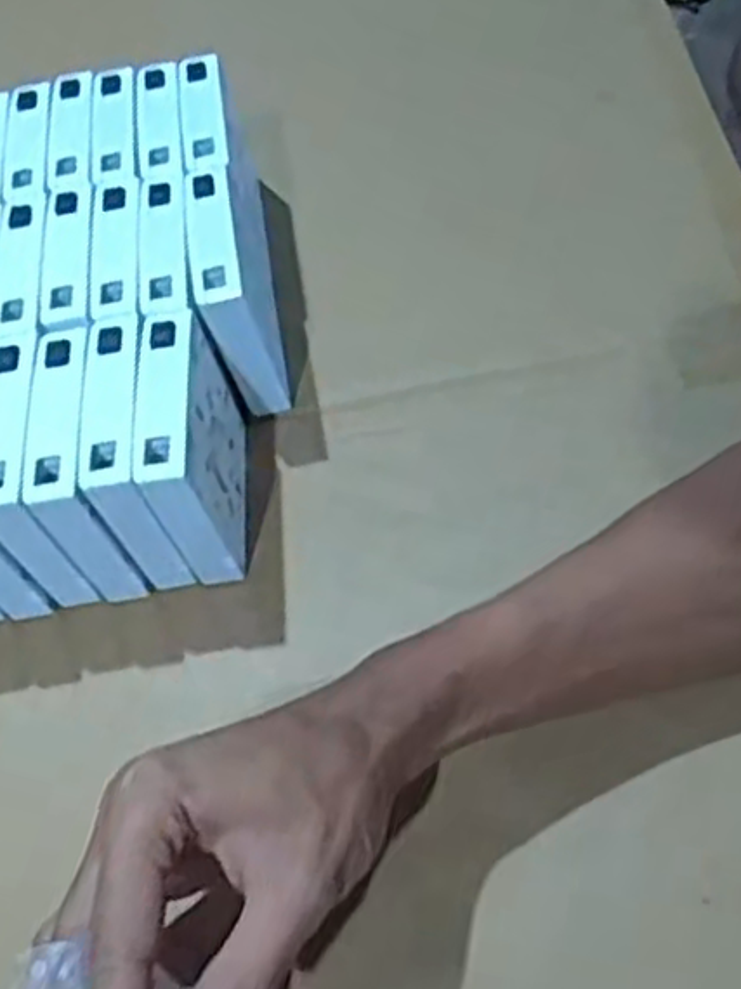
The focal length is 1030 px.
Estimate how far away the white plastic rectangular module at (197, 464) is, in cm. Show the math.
Opposite edges: (191, 312), (191, 572)
Real size ≈ 11.2 cm
Size in pixels = 572 − 312 = 260 px
Distance = focal length × real size ÷ size in pixels = 1030 × 11.2 ÷ 260 = 44.4 cm
